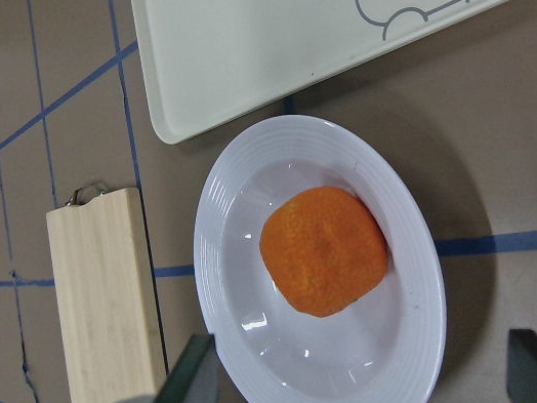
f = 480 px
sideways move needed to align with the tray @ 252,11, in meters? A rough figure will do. left: 0.07 meters
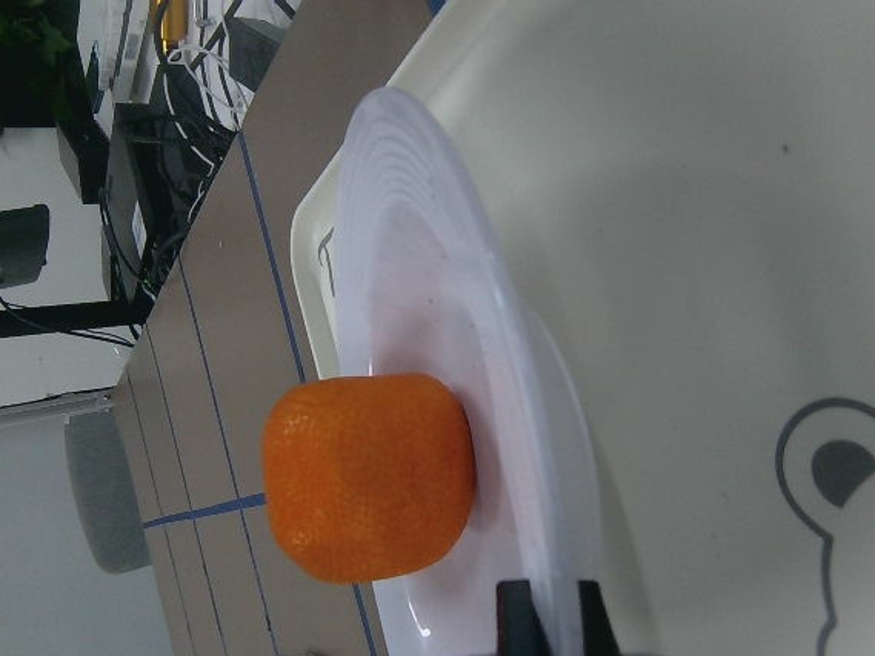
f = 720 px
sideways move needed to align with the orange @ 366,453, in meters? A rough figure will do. left: 0.05 meters
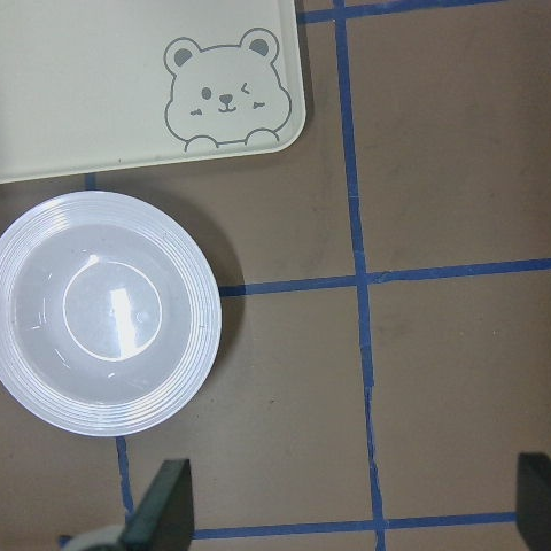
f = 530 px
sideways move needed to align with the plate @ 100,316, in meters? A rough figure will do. left: 0.21 meters
